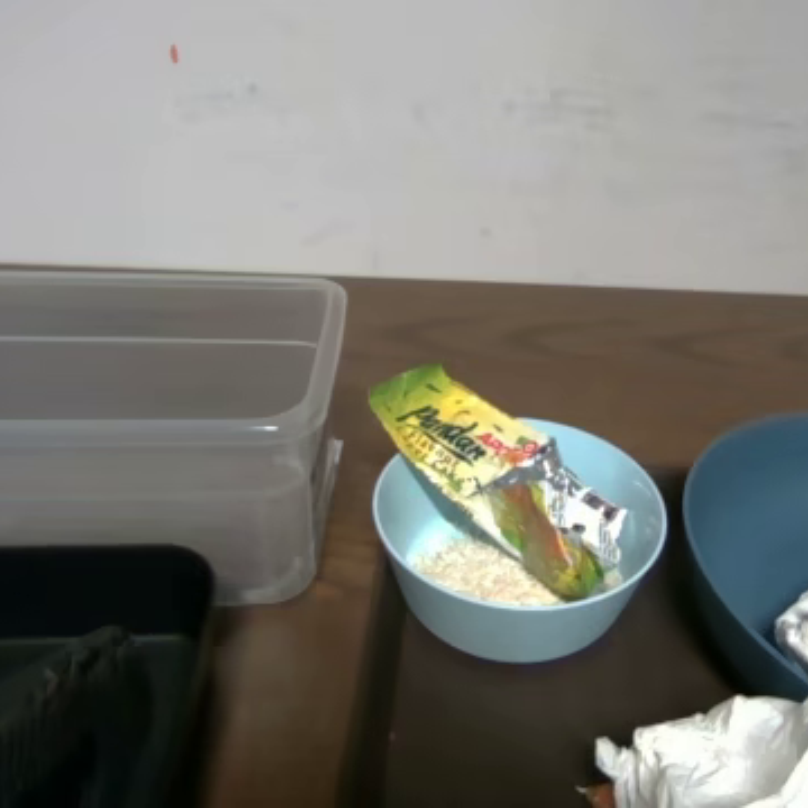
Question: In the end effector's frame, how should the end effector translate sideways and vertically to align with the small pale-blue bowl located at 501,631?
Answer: In the gripper's own frame, pointing the fingers straight at the small pale-blue bowl located at 501,631 calls for a shift of 7 millimeters right and 116 millimeters down.

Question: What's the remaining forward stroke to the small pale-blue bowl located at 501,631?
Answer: In the pointing direction, the distance still to close between the jaws and the small pale-blue bowl located at 501,631 is 129 millimeters.

